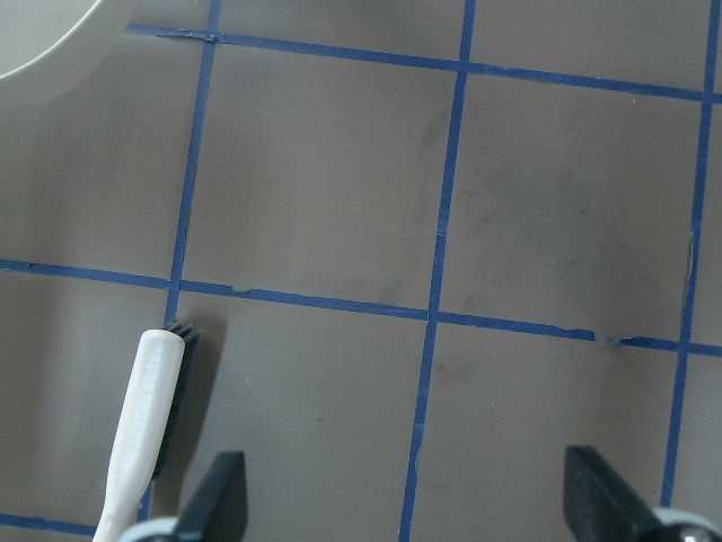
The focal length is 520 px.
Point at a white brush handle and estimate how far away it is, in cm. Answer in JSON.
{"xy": [153, 375], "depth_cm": 43.3}
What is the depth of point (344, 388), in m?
0.49
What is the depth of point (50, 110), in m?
0.49
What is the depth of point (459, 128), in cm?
49.2
